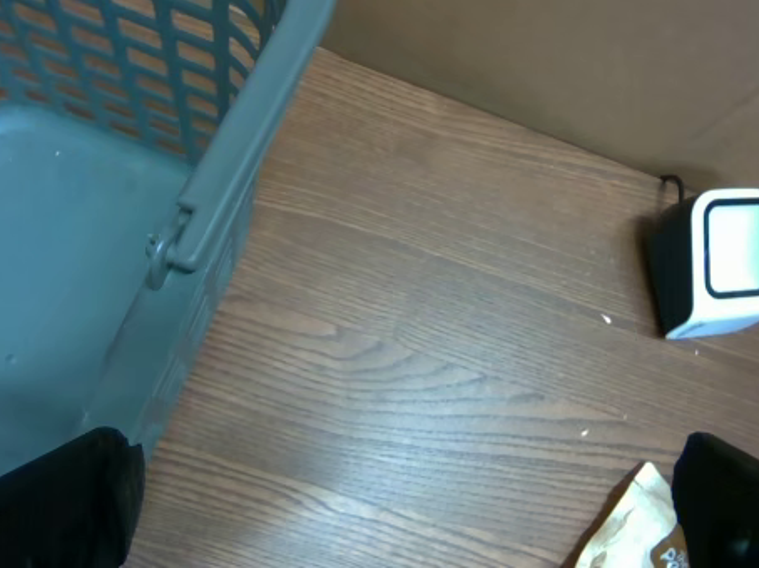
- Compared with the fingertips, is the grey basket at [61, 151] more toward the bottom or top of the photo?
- top
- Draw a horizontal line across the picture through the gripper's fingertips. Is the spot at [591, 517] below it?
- yep
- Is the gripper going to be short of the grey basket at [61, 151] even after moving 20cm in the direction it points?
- yep
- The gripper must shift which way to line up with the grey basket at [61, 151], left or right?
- left
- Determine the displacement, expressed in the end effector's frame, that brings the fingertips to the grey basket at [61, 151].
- left 26.9cm, down 3.3cm, forward 35.9cm
